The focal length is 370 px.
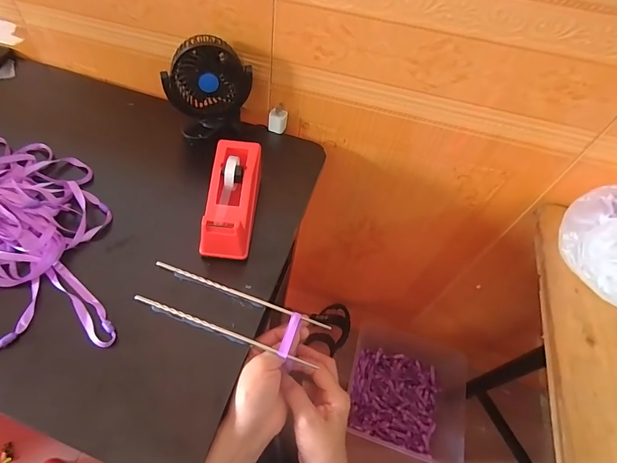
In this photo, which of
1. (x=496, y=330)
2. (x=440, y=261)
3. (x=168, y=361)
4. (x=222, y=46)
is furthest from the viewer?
(x=496, y=330)

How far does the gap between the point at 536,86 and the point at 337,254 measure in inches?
20.99

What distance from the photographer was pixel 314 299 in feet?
3.445

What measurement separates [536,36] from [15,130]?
2.755ft

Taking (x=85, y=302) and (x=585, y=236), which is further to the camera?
(x=585, y=236)

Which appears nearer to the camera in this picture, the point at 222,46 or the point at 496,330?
the point at 222,46

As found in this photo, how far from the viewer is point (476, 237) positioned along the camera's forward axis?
73.4 centimetres

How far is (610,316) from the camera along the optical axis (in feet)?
1.685

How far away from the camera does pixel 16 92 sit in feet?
2.126

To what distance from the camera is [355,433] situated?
104.1cm

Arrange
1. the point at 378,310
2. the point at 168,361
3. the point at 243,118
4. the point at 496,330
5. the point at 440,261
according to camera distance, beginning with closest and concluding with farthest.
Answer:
the point at 168,361
the point at 243,118
the point at 440,261
the point at 496,330
the point at 378,310

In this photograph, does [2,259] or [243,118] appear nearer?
[2,259]

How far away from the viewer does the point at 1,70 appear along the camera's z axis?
0.633 metres

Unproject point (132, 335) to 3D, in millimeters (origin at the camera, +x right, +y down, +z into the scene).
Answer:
(-198, 116, 391)

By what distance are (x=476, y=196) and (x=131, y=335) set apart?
57.5 centimetres

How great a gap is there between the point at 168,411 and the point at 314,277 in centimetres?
65.2

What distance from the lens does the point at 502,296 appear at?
0.846 m

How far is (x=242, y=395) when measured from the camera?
37.1 centimetres

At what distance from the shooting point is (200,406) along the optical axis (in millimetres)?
364

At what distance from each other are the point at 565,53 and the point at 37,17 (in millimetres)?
790

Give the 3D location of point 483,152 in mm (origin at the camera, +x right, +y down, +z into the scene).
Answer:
(262, -120, 583)

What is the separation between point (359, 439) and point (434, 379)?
11.89 inches

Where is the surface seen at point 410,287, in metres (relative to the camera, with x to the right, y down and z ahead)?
(0.248, 0.139, 0.939)
